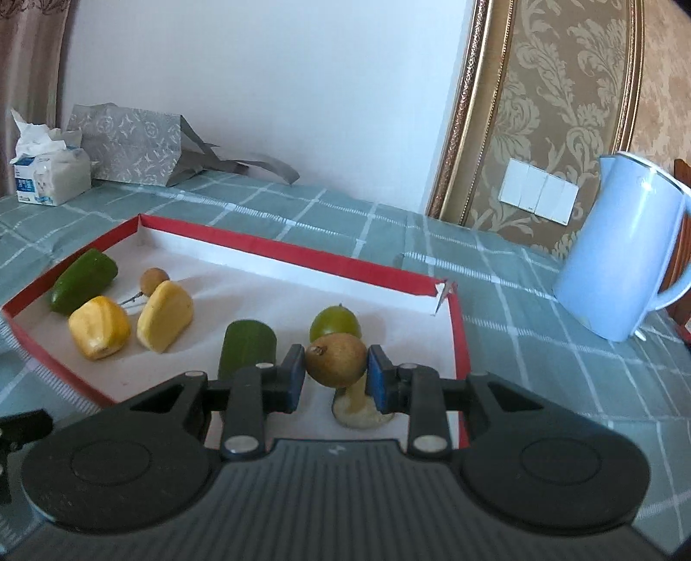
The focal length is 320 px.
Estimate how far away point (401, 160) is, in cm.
66.5
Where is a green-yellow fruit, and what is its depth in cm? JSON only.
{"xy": [334, 318], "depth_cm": 21.1}
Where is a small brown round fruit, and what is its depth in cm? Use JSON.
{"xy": [154, 275], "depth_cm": 22.4}
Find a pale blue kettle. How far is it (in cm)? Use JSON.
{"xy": [608, 283], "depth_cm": 29.9}
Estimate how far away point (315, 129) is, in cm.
66.8
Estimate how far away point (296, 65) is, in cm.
60.5
